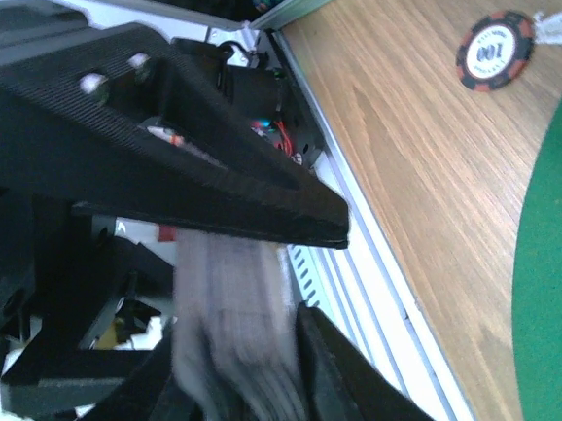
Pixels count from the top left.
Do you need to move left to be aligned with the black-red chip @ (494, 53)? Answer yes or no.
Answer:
No.
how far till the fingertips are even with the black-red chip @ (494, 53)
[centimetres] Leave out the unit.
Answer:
13.6
